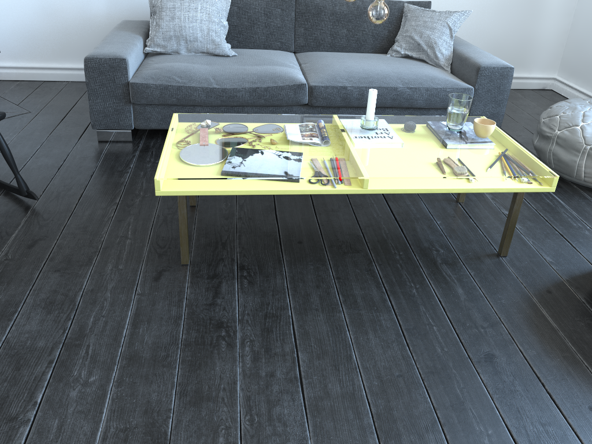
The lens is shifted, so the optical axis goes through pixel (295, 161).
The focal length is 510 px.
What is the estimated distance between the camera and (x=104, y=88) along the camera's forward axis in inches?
106

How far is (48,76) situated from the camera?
3734 millimetres

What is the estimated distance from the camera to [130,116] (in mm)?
2768

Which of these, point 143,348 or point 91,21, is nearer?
point 143,348

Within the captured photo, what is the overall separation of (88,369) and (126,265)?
18.7 inches

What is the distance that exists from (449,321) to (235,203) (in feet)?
3.44

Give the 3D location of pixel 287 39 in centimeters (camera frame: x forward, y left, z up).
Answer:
(340, 6, 81)

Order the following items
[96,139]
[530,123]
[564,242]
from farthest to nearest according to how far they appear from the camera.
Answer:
[530,123] > [96,139] > [564,242]

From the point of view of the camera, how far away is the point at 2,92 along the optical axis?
3.48 meters

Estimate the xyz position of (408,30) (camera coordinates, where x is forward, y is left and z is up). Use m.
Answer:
(3.32, -0.73, 0.85)

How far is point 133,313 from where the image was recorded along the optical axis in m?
1.64

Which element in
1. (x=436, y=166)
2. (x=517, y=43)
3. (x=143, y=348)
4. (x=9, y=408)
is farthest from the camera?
(x=436, y=166)

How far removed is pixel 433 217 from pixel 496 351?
0.78 metres

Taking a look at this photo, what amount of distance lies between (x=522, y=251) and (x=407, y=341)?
0.77m

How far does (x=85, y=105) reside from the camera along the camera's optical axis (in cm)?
333

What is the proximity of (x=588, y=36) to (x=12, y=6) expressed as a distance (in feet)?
13.7

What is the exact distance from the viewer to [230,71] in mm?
2874

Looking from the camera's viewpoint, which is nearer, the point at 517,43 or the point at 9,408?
the point at 9,408

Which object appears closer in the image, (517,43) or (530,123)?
(530,123)

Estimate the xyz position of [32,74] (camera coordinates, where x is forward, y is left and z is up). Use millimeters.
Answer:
(3715, 1921, 635)

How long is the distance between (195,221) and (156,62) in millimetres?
1204

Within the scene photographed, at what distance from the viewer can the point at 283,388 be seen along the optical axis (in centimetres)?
141

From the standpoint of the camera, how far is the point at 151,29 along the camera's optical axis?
10.2 feet
